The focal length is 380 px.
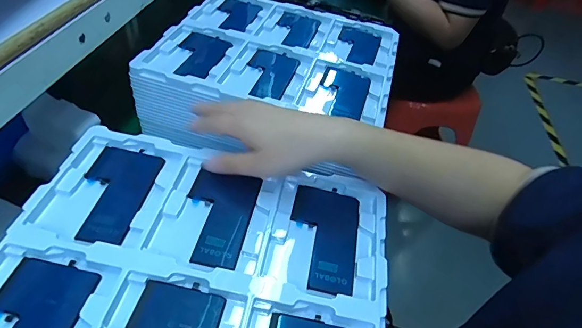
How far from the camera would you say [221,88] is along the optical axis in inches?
18.24

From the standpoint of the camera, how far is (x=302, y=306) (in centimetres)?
30.8

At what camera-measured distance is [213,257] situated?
0.33m

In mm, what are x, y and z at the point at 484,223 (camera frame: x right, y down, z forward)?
(197, 60, 388)

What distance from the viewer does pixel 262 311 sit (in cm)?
30.1

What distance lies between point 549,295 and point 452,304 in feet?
1.12

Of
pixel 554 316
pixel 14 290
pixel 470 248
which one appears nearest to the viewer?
pixel 554 316

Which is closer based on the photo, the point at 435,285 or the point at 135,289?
the point at 135,289

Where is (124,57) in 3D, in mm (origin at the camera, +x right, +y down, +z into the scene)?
(-478, -306, 1095)

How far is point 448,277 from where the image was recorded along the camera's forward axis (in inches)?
21.16

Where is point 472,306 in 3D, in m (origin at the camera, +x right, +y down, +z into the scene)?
(0.252, 0.198, 0.531)

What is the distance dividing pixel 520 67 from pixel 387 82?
88.3cm

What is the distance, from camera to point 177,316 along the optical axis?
0.958ft

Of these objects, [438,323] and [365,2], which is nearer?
[438,323]

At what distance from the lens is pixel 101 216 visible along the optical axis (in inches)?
13.47

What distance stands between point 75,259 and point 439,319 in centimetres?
48.1

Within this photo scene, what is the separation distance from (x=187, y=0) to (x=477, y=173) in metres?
0.82

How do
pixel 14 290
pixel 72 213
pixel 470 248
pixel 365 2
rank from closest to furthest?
pixel 14 290 → pixel 72 213 → pixel 470 248 → pixel 365 2

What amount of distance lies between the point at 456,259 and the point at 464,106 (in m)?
0.74

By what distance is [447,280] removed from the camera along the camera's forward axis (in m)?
0.54

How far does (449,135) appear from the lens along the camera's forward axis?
1325 mm

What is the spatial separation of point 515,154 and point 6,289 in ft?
7.44

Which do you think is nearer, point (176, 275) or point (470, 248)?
point (176, 275)
